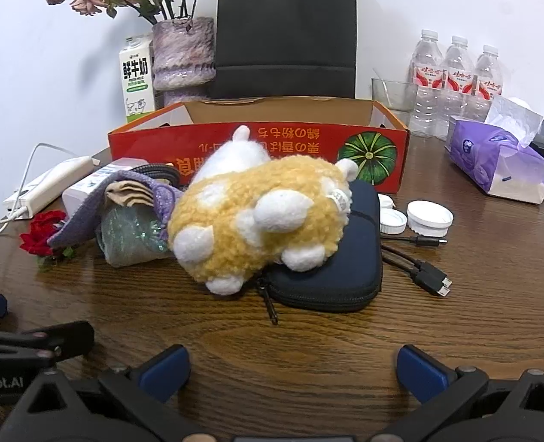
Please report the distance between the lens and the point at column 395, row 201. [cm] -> I'd say 29.7 centimetres.
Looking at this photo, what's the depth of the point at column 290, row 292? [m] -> Estimated at 0.166 metres.
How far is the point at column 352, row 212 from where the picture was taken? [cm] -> About 21.4 centimetres.
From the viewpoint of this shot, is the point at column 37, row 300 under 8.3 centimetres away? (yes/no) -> No
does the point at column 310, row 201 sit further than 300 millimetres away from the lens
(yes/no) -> No
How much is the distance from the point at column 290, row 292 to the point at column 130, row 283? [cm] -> That's roughly 11.4 centimetres.
